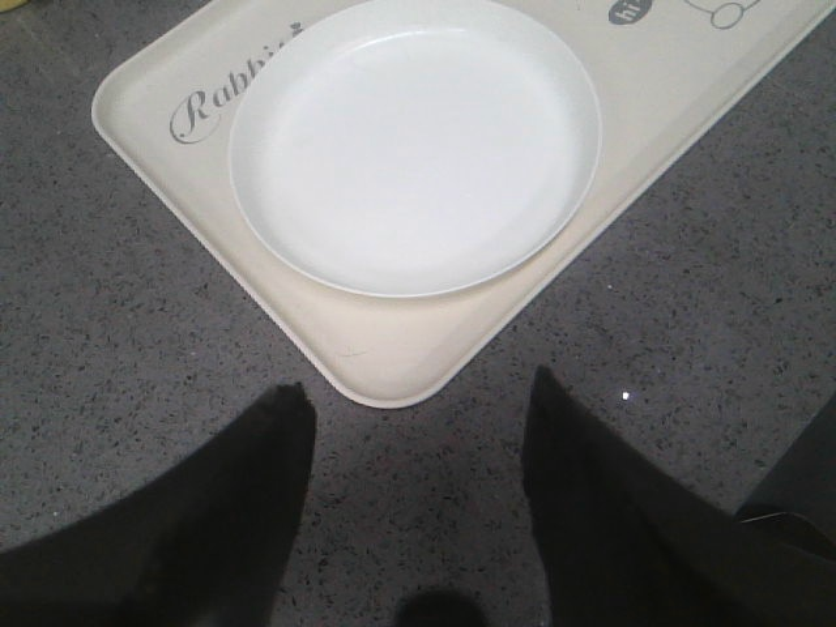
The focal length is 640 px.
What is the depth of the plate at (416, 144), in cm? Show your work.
Actual size: about 18.5 cm
Edge pixels: (229, 148), (600, 148)
Size in the image = 600 - 229 = 371 px
Depth = focal length * actual size / size in the image = 640 * 18.5 / 371 = 31.9 cm
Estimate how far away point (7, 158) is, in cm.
36.9
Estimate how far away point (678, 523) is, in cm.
7.4
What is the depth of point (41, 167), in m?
0.36
